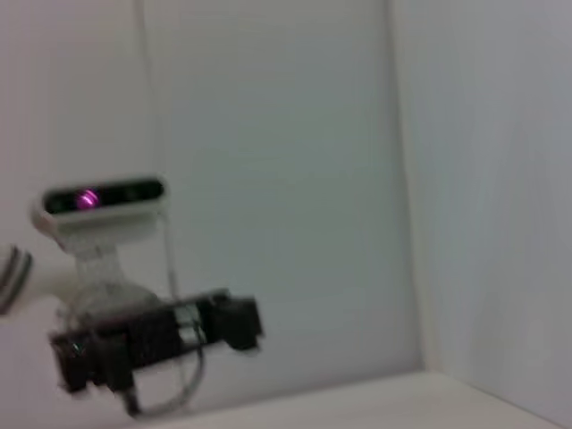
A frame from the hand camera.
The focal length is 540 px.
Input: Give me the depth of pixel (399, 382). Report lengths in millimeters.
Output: Roughly 744 millimeters.
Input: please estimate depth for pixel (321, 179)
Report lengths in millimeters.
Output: Roughly 827 millimeters.
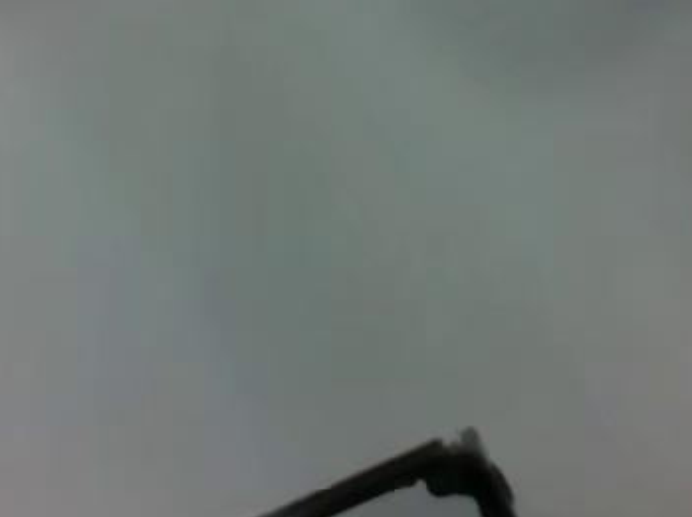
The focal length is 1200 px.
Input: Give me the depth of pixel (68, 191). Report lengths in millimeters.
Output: Roughly 239 millimeters.
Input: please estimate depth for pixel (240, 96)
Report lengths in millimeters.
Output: Roughly 247 millimeters.
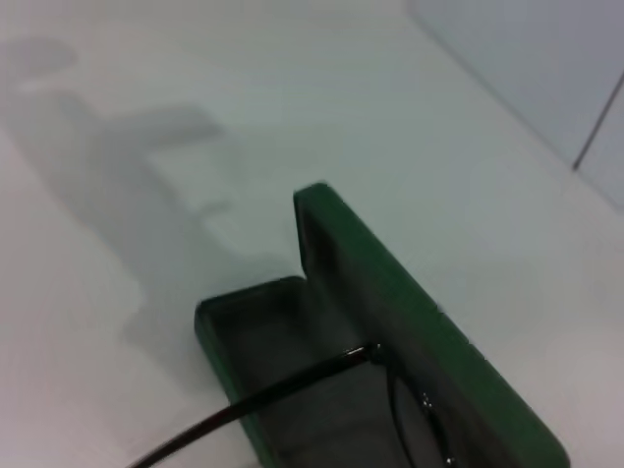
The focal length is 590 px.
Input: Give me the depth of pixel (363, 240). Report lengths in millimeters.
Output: Roughly 250 millimeters.
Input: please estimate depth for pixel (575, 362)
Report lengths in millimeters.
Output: Roughly 321 millimeters.
